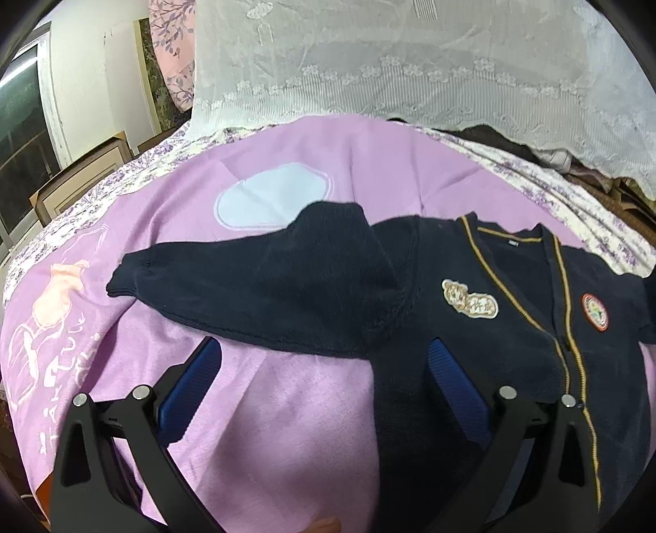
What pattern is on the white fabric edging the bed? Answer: It has a small purple floral print.
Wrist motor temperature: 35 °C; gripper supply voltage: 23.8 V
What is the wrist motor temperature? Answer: 35 °C
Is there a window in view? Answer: Yes, at the upper left.
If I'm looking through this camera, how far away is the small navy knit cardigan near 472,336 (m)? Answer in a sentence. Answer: It's roughly 0.159 meters from the lens.
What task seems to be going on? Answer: Folding or laying out clothing.
